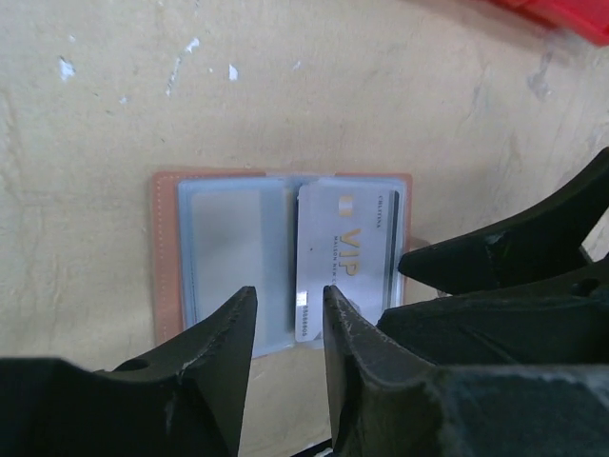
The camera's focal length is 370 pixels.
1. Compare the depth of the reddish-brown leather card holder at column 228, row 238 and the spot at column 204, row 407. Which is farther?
the reddish-brown leather card holder at column 228, row 238
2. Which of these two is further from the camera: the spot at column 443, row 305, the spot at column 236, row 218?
the spot at column 236, row 218
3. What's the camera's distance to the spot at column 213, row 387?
7.4 centimetres
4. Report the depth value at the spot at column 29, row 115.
14.5 centimetres
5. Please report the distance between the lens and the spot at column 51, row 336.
16.0 centimetres
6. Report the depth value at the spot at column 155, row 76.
16.6 centimetres
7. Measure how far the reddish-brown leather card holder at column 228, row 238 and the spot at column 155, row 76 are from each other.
8.3 centimetres
